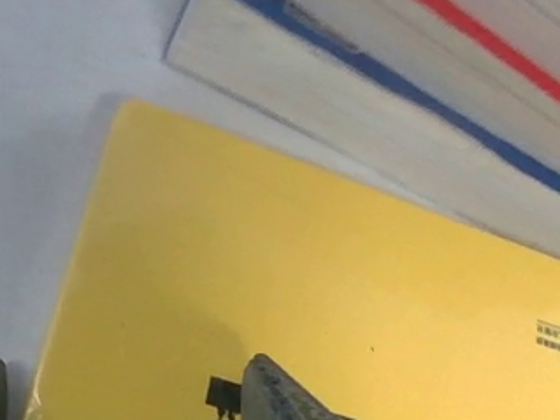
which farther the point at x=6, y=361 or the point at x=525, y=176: The point at x=525, y=176.
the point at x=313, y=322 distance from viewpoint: 16.6 centimeters.
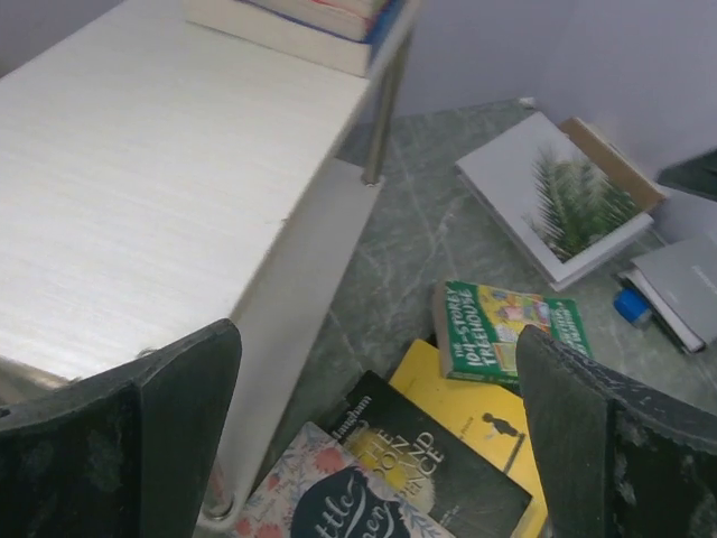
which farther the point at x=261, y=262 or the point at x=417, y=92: The point at x=417, y=92.
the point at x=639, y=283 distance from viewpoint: 70.0 centimeters.
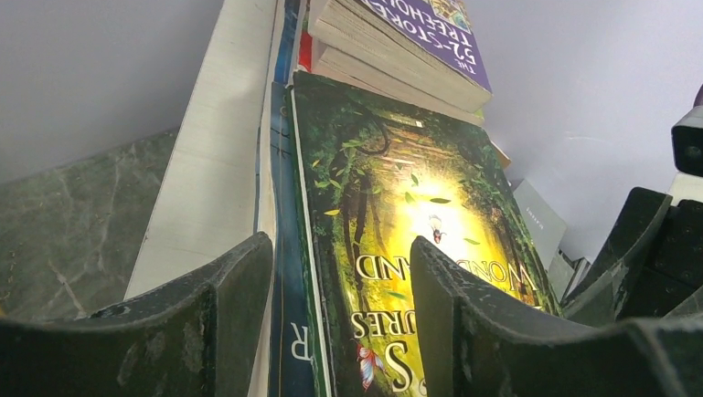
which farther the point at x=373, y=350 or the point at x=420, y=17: The point at x=420, y=17.
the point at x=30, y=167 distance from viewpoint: 51.1 centimeters.
